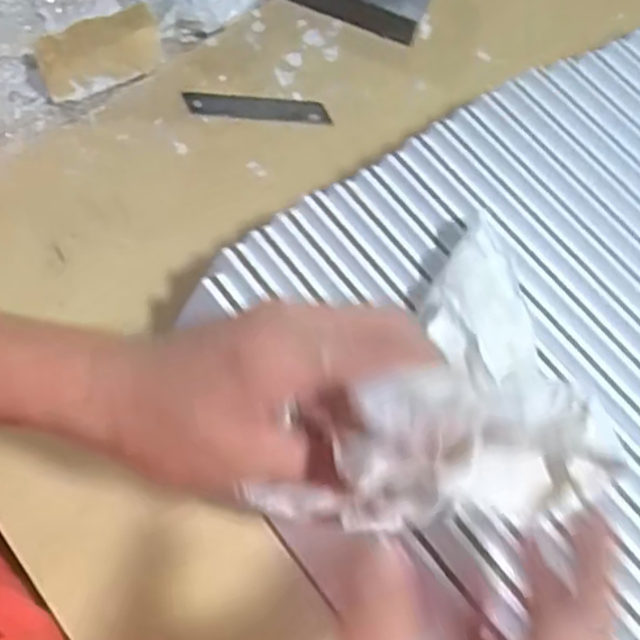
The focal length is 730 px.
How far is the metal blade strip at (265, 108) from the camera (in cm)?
49.9
